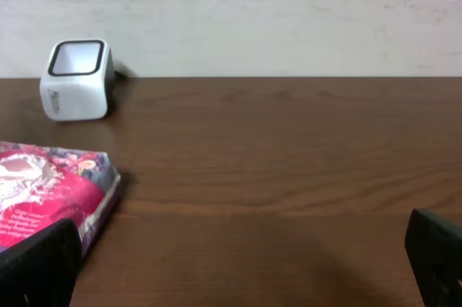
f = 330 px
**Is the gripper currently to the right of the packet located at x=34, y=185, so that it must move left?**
yep

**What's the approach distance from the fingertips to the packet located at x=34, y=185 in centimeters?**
14.3

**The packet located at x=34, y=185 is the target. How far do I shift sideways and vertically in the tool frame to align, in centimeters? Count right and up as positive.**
(-16.4, -8.1)

